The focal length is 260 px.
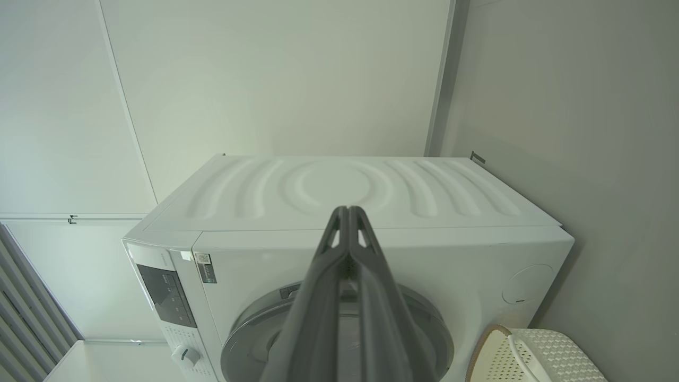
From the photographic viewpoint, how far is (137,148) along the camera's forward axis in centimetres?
98.9

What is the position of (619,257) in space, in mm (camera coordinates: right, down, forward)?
(468, 79, 408)

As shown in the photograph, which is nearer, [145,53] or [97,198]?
[145,53]

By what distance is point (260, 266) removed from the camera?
17.32 inches

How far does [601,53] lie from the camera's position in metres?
0.43

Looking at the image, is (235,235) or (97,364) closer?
(235,235)

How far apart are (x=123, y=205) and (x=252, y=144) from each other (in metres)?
0.64

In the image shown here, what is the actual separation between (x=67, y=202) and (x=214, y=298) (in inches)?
44.60

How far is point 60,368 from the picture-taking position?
1.25 meters

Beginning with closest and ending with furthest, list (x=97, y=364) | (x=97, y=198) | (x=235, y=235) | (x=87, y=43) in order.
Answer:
(x=235, y=235) → (x=87, y=43) → (x=97, y=198) → (x=97, y=364)

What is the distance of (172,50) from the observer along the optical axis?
85.6 cm

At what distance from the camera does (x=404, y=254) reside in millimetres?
443

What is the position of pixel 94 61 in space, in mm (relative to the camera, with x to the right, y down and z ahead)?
(-852, -518, 855)

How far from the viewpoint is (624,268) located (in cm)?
40.1

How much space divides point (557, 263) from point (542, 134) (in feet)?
0.94

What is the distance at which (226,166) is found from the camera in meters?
0.72

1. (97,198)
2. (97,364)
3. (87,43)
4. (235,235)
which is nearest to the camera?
(235,235)

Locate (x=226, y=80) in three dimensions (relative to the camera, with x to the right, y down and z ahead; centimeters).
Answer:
(-39.8, -45.8, 90.5)

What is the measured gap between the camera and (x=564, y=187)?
1.683ft

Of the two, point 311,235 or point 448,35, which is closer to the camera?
point 311,235

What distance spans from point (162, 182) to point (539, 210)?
126.8cm

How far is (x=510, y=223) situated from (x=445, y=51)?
750mm

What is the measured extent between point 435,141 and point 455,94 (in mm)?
213
